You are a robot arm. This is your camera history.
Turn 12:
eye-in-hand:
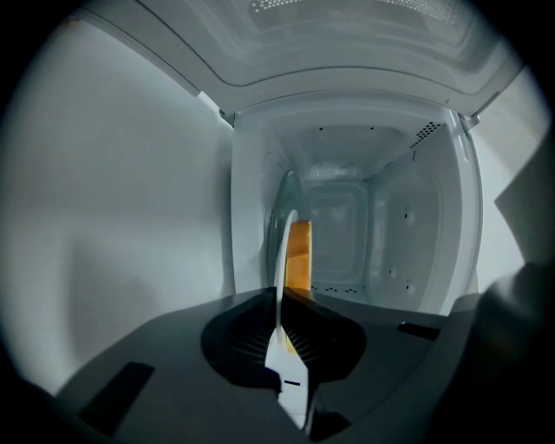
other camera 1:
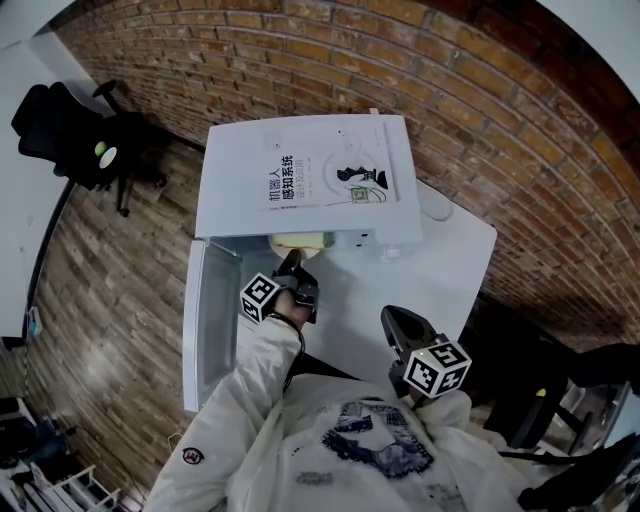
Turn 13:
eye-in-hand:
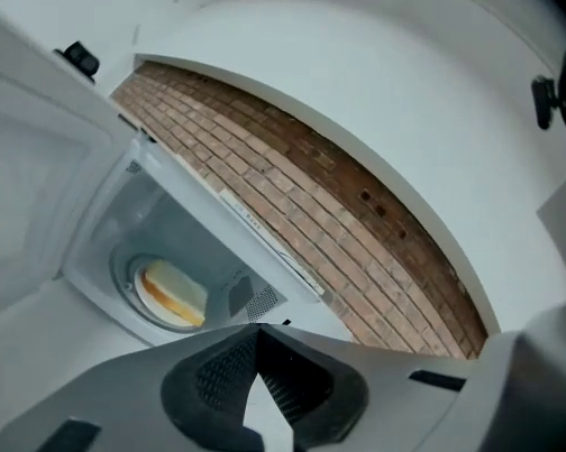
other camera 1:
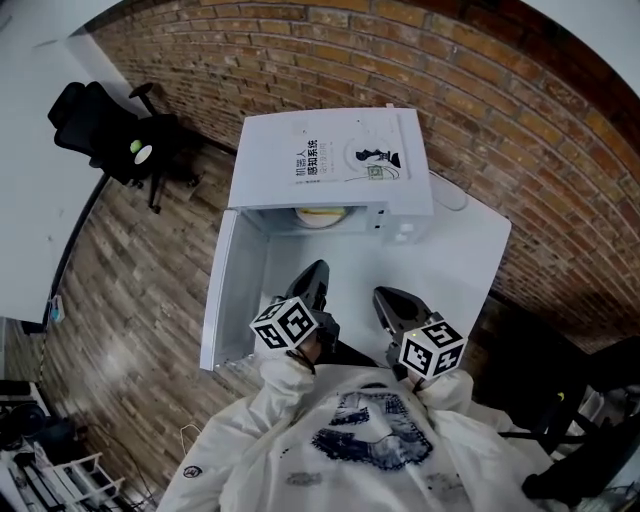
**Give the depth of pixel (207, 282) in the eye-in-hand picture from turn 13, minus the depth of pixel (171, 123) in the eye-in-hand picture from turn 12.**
36.9 centimeters

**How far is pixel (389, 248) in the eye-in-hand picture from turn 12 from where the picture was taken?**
Approximately 21.4 centimeters

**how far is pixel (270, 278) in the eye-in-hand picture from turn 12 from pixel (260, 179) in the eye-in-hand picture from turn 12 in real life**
Approximately 9.8 centimeters

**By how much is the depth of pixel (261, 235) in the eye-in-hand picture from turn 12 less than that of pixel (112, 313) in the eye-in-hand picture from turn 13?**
4.2 centimeters

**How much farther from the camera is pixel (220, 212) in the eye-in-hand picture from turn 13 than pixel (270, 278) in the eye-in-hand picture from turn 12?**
5.5 centimeters

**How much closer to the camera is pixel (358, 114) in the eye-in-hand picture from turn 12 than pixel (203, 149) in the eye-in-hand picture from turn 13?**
58.7 centimeters

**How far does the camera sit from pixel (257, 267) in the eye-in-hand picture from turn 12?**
Approximately 11.2 centimeters

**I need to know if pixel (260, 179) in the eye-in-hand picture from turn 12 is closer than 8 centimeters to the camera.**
No

